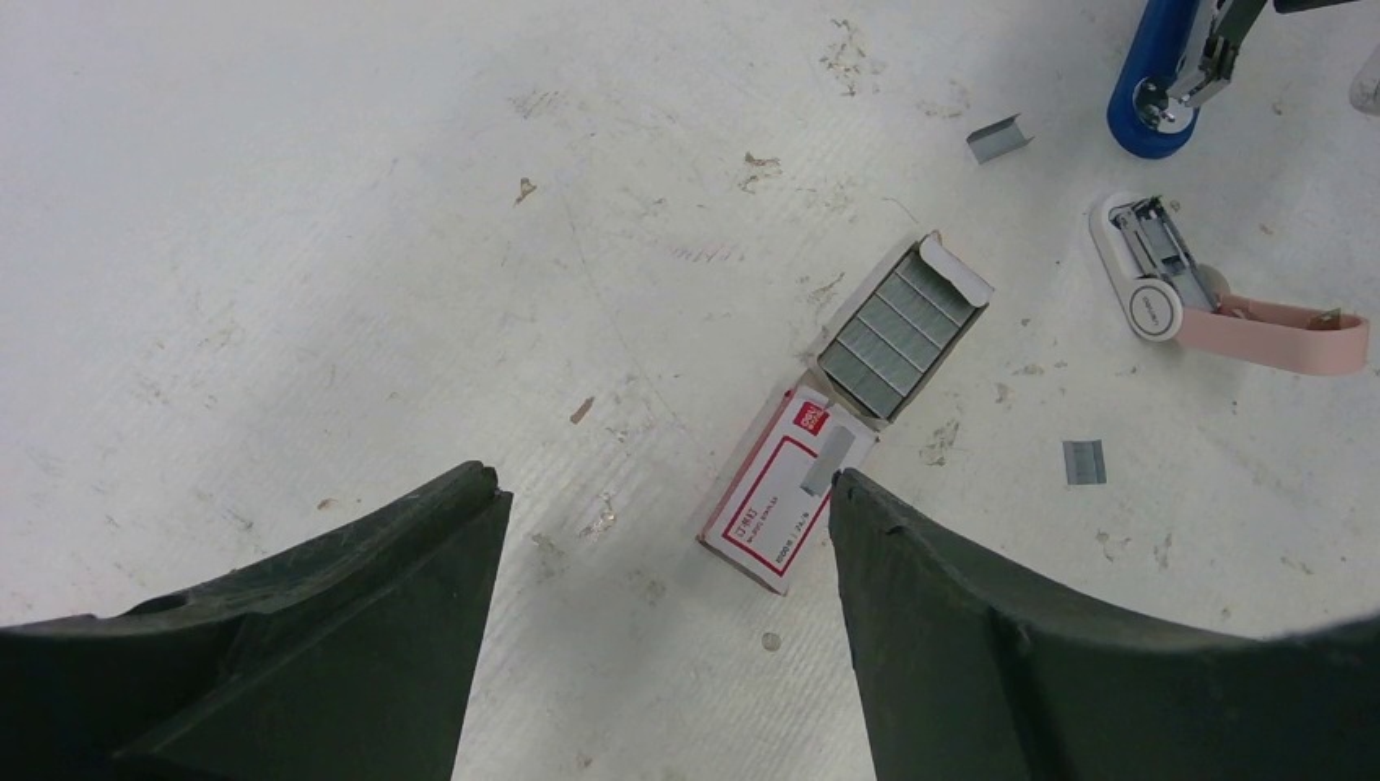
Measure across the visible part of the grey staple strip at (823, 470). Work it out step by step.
Actual size ≈ 2.7 cm
Edges: (810, 494), (847, 430)
Size in the image = √((847 - 810)² + (494 - 430)²) = 74 px
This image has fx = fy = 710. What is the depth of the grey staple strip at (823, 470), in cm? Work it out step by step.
Depth = focal length · actual size / size in the image = 710 · 2.7 / 74 = 25.9 cm
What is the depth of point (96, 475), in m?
0.245
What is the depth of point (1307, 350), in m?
0.232
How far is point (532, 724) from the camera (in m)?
0.244
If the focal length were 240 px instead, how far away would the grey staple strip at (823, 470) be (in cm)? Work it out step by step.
Depth = focal length · actual size / size in the image = 240 · 2.7 / 74 = 8.8 cm
